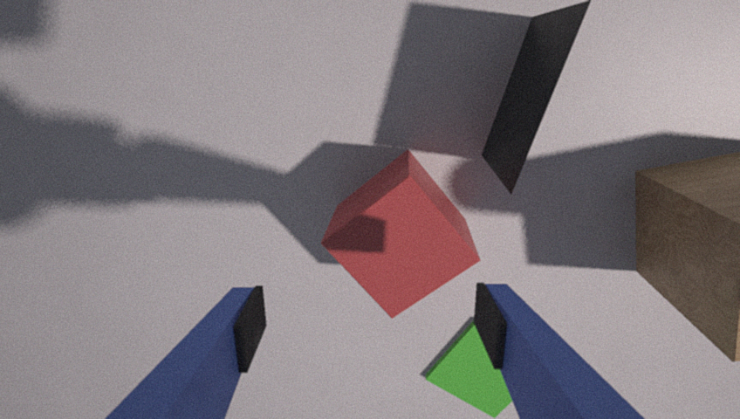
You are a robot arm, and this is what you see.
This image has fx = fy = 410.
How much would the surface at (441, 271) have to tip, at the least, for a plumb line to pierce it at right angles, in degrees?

0

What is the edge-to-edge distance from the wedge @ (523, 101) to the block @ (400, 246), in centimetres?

2.4

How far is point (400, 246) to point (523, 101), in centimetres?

7.1

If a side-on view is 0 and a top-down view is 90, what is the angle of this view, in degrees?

69

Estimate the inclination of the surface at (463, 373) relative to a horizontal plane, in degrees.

0

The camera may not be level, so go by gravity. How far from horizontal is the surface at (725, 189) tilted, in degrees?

90

